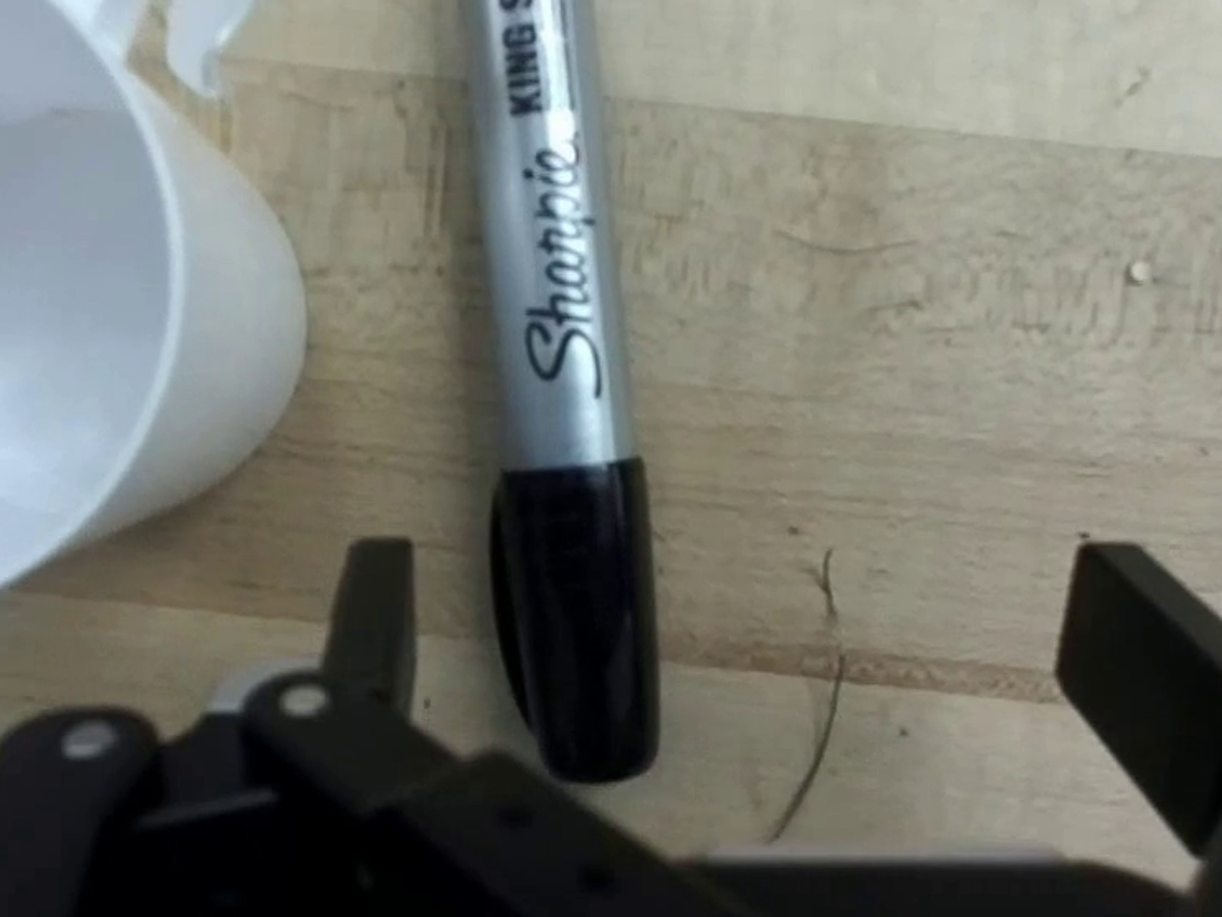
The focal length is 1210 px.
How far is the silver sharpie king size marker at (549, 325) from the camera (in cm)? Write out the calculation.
Physical span: about 1.9 cm
Opposite edges: (494, 329), (623, 321)
Span in the image = sqrt((623 - 494)^2 + (329 - 321)^2) = 129 px
Depth = focal length * physical span / span in the image = 1210 * 1.9 / 129 = 17.8 cm
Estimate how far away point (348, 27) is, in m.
0.200
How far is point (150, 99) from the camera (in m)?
0.126
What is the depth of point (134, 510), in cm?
13.9
